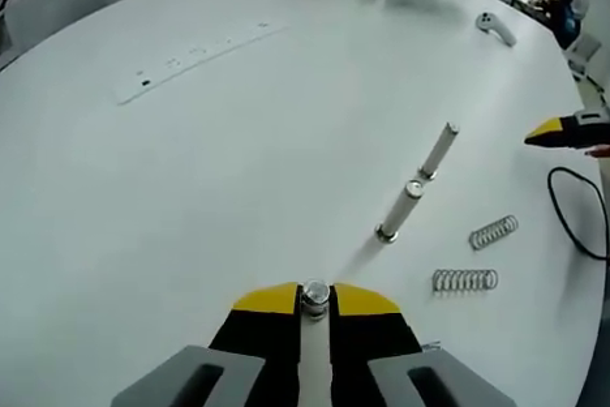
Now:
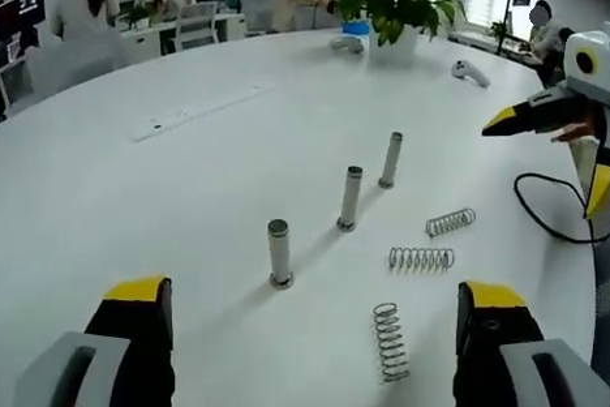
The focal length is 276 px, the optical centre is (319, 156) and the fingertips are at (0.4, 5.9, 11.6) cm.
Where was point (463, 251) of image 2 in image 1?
[503, 268]
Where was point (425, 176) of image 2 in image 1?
[461, 162]
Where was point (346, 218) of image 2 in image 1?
[387, 228]
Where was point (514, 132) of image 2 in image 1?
[556, 145]
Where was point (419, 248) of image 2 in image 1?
[463, 269]
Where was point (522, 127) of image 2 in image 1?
[564, 142]
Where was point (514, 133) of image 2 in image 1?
[555, 146]
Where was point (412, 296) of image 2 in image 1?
[455, 326]
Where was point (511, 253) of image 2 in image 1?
[542, 266]
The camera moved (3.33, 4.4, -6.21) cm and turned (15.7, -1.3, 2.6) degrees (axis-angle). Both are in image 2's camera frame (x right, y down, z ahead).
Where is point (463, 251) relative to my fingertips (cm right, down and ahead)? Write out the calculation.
In image 1: (503, 268)
Lens distortion: too large to triangulate
Depth: about 20.4 cm
Right of the camera: about 12.4 cm
Down from the camera: about 8.1 cm
From the fingertips = (right, down, depth) - fingertips = (12.4, 8.1, 20.4) - (0.4, 5.9, 11.6) = (12.0, 2.2, 8.8) cm
Between the fingers? no
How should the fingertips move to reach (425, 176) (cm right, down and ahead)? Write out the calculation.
In image 1: (461, 162)
Lens distortion: significant, but it mostly cancels in the depth
Without the rotation = (461, 162) rotated by (-15.7, 1.3, -2.6) degrees = (477, 233)
Shift in y = 233 - 176 = 57 px
Pixels from centre = 233 - 156 = 77 px
Depth = (focal length * move down - pixels from centre * move ahead) / shift = (276 * 4.4 - 77 * (-6.21)) / 57 = (1214.4 - (-478.17)) / 57 = 1692.57 / 57 = 29.7 cm
Right of the camera: about 12.0 cm
Down from the camera: about 2.2 cm
From the fingertips = (right, down, depth) - fingertips = (12.0, 2.2, 29.7) - (0.4, 5.9, 11.6) = (11.6, -3.7, 18.1) cm
Between the fingers? no
